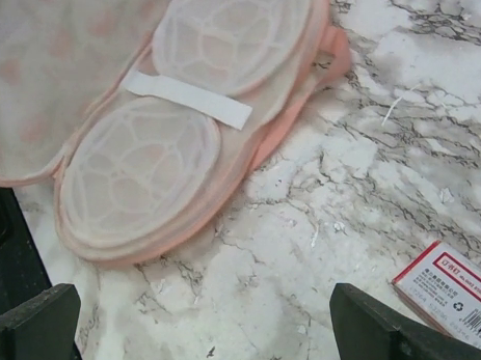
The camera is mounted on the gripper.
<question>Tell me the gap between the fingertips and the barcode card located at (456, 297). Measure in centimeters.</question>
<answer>16.3 cm</answer>
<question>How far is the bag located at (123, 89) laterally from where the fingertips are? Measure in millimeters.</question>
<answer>82 mm left</answer>
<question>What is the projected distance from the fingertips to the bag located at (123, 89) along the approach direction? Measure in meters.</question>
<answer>0.289 m</answer>
